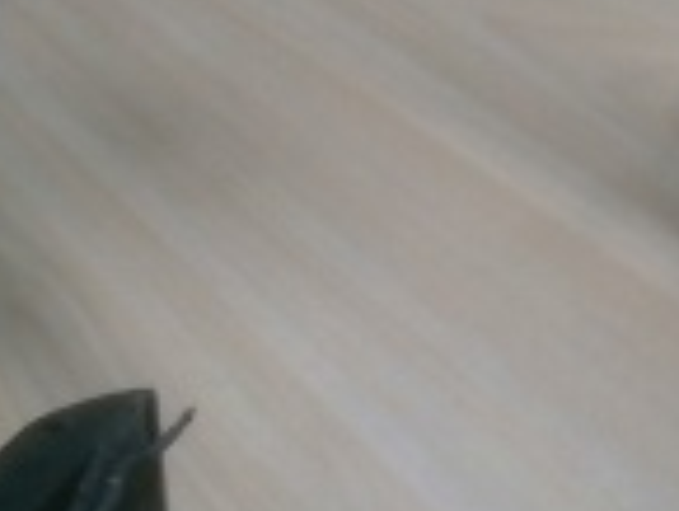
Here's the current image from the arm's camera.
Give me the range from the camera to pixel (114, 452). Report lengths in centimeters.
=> It's 8.8 centimeters away.
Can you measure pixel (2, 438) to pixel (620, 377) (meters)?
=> Around 0.148 meters, point to point.
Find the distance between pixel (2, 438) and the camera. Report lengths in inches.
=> Estimated at 9.9 inches.
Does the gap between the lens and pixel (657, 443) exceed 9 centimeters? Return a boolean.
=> true
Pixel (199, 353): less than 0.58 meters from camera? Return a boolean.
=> true
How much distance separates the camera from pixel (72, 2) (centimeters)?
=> 40.5 centimeters.
